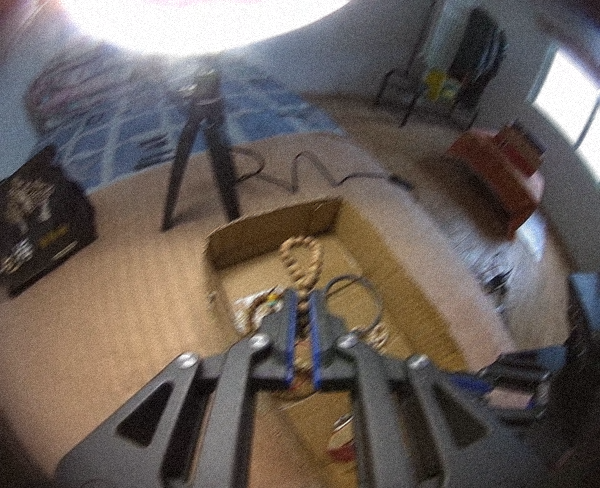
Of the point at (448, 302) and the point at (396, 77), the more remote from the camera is the point at (396, 77).
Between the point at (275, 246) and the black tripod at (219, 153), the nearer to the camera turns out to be the black tripod at (219, 153).
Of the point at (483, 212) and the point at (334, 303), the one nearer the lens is the point at (334, 303).
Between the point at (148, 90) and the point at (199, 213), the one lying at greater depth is the point at (148, 90).
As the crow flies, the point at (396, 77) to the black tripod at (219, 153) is 78.7 inches.
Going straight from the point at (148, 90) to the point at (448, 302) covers 39.3 inches.
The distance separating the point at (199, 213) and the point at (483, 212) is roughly 55.9 inches.
